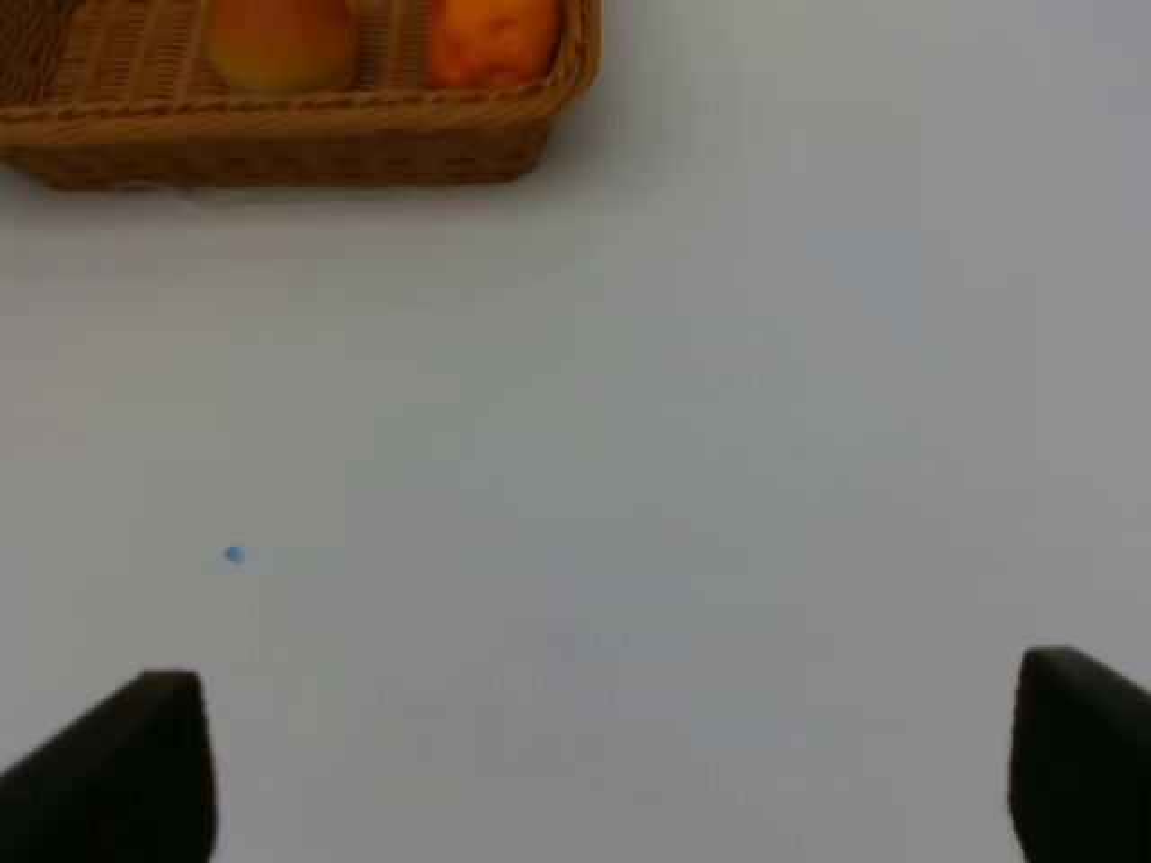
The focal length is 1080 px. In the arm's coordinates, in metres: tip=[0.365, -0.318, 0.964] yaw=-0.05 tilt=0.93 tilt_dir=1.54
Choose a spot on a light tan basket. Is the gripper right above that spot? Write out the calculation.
Light tan basket: at (268, 151)
Going straight down, the gripper lands: below the picture
Gap right in the picture ≈ -0.136 m
Gap up in the picture ≈ 0.303 m
Picture right, in the arm's axes = (cos(yaw), sin(yaw)) = (cos(-0.05), sin(-0.05)) = (0.999, -0.050)
Picture up, in the arm's axes = (-sin(yaw), cos(yaw)) = (0.050, 0.999)
Move = gap right × picture right + gap up × picture up = -0.136 × (0.999, -0.050) + 0.303 × (0.050, 0.999) = (-0.121, 0.309) m
Target = tip + move = (0.365, -0.318) + (-0.121, 0.309) = (0.244, -0.009) m
Distance to move = √((-0.121)² + 0.309²) = 0.332 m
Lined up (within 0.02 m)? 0.332 ≥ 0.02, so no
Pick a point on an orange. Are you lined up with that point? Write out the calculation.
Orange: at (488, 36)
Going straight down, the gripper lands: below the picture
Gap right in the picture ≈ -0.043 m
Gap up in the picture ≈ 0.332 m
Picture right, in the arm's axes = (cos(yaw), sin(yaw)) = (cos(-0.05), sin(-0.05)) = (0.999, -0.050)
Picture up, in the arm's axes = (-sin(yaw), cos(yaw)) = (0.050, 0.999)
Move = gap right × picture right + gap up × picture up = -0.043 × (0.999, -0.050) + 0.332 × (0.050, 0.999) = (-0.026, 0.334) m
Target = tip + move = (0.365, -0.318) + (-0.026, 0.334) = (0.339, 0.016) m
Distance to move = √((-0.026)² + 0.334²) = 0.335 m
Lined up (within 0.02 m)? 0.335 ≥ 0.02, so no
